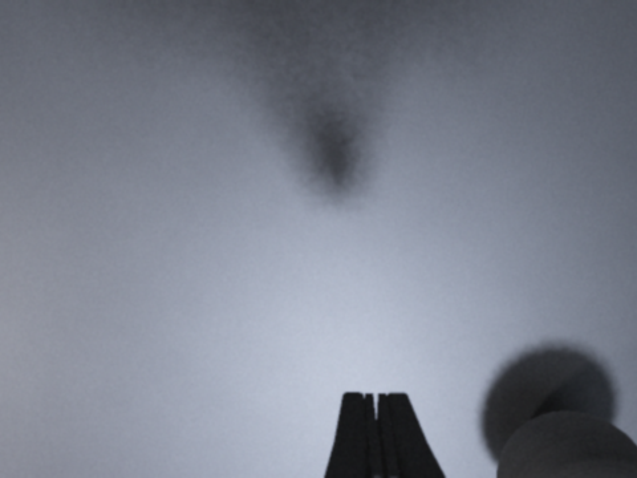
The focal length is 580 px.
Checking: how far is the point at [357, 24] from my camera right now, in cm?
20.2
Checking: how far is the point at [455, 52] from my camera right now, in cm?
20.5
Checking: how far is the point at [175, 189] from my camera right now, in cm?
21.6
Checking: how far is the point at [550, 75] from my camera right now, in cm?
20.7
